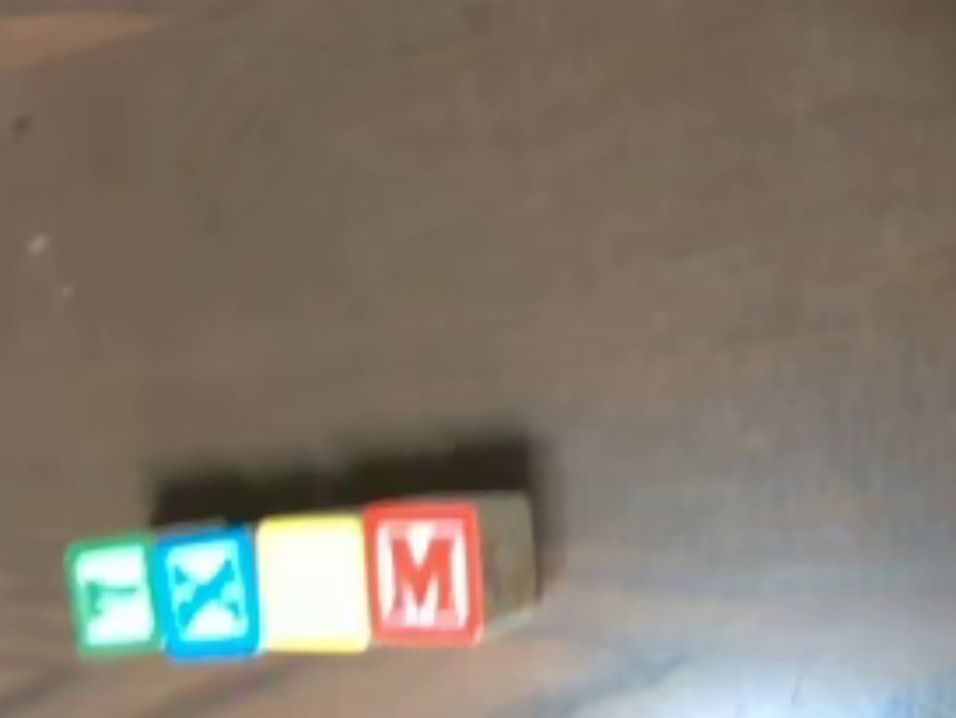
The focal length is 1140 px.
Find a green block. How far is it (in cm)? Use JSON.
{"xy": [113, 586], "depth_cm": 29.2}
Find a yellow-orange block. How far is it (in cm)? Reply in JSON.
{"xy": [316, 614], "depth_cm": 27.0}
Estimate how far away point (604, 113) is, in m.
0.266
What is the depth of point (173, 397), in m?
0.319
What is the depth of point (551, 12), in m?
0.269
